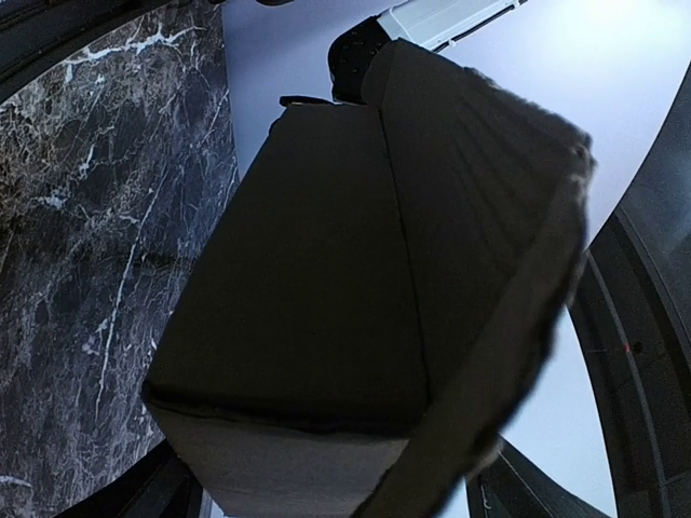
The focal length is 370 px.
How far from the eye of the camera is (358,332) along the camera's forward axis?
6.5cm

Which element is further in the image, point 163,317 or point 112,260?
point 163,317

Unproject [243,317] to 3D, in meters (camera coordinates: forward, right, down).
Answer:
(0.065, -0.017, 0.010)

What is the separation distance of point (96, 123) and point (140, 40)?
106 millimetres

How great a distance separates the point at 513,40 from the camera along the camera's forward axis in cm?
52.0

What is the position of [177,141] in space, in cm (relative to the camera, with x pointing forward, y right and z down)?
(41.0, -19.3, -14.5)

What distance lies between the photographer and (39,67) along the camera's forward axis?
0.163m

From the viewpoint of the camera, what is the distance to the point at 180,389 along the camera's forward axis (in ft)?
0.171

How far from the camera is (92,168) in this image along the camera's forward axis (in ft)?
0.814

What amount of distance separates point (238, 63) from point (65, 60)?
412 millimetres

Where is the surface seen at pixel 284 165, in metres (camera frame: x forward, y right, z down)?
(0.114, -0.016, -0.030)

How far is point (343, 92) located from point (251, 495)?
308 millimetres

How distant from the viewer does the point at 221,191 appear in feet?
2.007

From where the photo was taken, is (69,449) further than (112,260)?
No

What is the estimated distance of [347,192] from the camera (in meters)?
0.103

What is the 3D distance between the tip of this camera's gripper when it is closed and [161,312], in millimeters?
373

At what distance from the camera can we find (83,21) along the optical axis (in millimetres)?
190

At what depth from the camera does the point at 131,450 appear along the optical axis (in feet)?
1.030

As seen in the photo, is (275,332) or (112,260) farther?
(112,260)

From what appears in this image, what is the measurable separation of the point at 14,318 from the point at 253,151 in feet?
1.854

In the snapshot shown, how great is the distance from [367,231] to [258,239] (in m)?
0.026

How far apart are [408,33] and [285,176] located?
0.272 meters

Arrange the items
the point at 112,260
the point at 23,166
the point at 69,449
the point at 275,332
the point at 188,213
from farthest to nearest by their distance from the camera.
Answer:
1. the point at 188,213
2. the point at 112,260
3. the point at 69,449
4. the point at 23,166
5. the point at 275,332

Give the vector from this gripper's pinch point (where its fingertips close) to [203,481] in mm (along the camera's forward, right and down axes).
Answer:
(-22, -31, -1)

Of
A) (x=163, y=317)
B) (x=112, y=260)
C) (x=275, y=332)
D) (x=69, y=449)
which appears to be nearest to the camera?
(x=275, y=332)

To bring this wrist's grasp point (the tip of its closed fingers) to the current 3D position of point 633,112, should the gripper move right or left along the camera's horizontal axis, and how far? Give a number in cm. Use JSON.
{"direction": "right", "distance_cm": 66.7}

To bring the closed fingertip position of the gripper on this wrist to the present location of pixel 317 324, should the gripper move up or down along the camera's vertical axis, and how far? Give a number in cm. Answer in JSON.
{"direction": "up", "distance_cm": 4.1}
